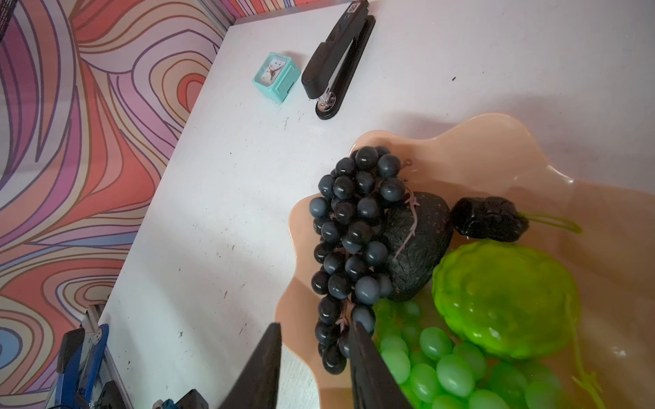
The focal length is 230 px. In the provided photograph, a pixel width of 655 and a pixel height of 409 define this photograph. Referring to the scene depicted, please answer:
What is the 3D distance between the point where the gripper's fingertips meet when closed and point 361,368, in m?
0.026

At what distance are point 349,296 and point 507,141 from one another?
155 mm

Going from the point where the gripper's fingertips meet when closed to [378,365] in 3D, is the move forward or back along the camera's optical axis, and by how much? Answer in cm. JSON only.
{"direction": "back", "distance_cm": 2.5}

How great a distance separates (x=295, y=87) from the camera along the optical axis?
0.376 metres

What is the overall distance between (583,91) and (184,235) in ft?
1.781

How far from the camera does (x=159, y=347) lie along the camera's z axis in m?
0.378

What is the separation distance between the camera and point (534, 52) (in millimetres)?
220

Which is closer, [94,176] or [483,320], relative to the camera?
[483,320]

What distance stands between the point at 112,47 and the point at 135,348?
53.9 cm

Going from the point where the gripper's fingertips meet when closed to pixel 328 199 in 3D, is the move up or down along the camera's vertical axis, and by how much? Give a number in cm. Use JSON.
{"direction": "up", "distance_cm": 5.4}

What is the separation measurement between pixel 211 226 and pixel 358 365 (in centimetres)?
36.7

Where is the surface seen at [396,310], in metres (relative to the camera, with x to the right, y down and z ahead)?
(0.070, 0.087, 0.197)

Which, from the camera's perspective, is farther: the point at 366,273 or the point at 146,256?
the point at 146,256

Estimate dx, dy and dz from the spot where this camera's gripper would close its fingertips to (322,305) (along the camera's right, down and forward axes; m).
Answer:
(0.007, 0.023, 0.081)

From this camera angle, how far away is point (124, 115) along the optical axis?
0.495 m

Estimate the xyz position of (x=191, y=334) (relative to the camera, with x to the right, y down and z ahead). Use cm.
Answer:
(-18.8, 18.7, 35.0)

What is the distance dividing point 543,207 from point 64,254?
766mm

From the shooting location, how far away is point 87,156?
469 mm

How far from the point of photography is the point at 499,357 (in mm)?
134

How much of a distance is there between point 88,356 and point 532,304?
685 mm

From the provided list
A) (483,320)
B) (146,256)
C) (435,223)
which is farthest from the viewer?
(146,256)

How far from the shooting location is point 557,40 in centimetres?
21.4

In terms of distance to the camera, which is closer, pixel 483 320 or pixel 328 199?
pixel 483 320

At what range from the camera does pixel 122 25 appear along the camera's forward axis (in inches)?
17.86

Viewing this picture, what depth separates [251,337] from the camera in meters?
0.295

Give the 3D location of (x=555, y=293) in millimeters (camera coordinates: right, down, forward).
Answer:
(129, 45, 123)

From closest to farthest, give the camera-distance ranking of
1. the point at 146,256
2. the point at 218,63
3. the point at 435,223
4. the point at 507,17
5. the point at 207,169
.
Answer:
the point at 435,223, the point at 507,17, the point at 207,169, the point at 146,256, the point at 218,63
